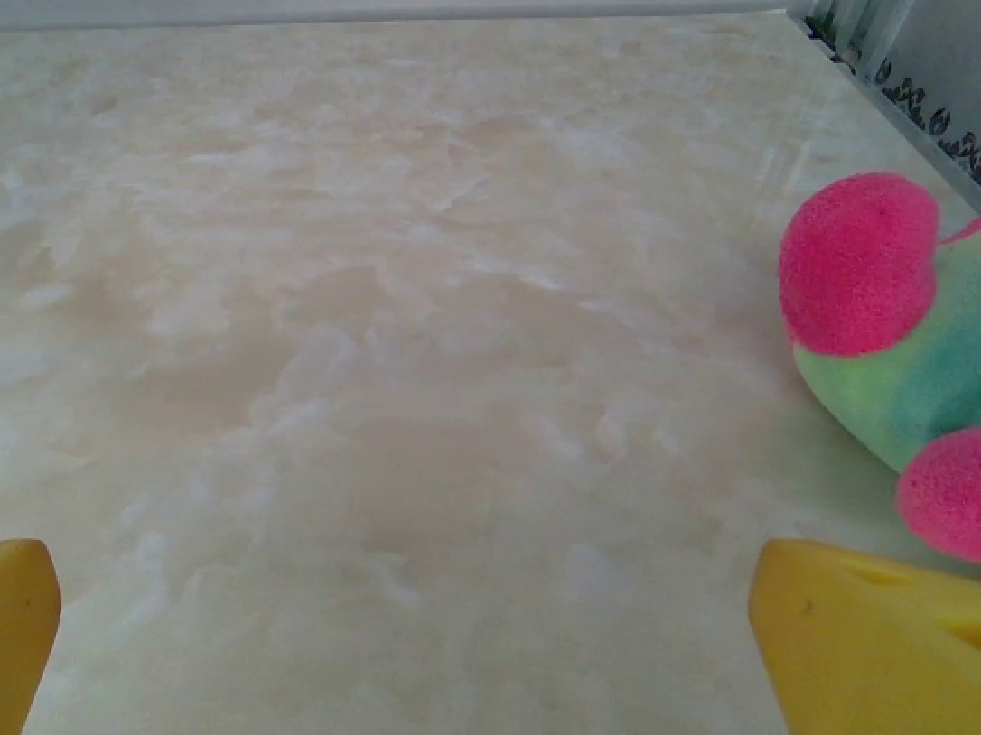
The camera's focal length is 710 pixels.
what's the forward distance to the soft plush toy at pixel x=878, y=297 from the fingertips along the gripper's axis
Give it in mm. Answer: 90 millimeters
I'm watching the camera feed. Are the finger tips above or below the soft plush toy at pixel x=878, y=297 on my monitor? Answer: below
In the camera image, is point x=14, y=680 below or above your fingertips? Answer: below
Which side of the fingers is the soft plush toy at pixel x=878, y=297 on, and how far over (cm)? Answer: right: 11.8 centimeters
